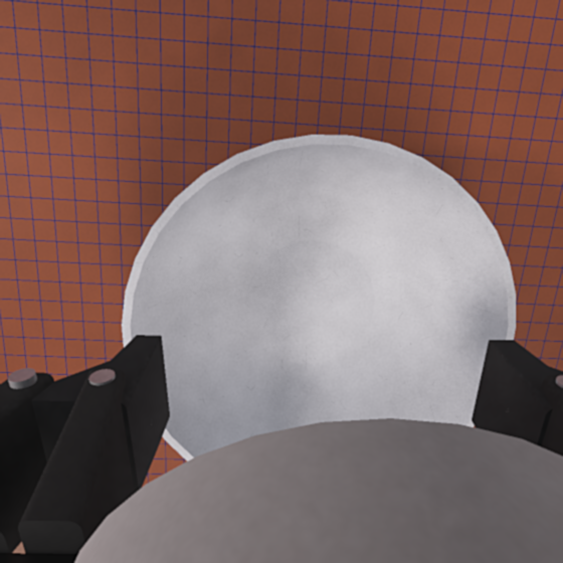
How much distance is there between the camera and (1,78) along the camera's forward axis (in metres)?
0.18

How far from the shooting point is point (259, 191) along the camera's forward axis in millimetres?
170

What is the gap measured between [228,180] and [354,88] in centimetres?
7.3

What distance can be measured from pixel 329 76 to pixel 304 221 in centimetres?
6.1

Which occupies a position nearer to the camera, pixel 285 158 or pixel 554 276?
pixel 285 158

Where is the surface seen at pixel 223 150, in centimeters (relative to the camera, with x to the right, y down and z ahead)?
(-2.5, -5.7, 18.7)

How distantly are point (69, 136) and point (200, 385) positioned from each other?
4.73 inches

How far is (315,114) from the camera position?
0.18 metres

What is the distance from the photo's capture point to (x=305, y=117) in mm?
185

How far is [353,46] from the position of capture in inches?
7.02

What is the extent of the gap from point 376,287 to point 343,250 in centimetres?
2.4

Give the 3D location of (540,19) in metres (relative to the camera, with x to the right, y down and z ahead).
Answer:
(0.106, -0.107, 0.178)

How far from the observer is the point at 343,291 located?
0.20m

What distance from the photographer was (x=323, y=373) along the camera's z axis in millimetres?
213

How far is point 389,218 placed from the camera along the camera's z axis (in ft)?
0.60

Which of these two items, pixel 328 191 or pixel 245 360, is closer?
pixel 328 191

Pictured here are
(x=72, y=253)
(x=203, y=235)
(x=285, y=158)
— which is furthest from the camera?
(x=72, y=253)

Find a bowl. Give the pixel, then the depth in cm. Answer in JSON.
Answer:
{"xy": [319, 292], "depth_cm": 20.2}
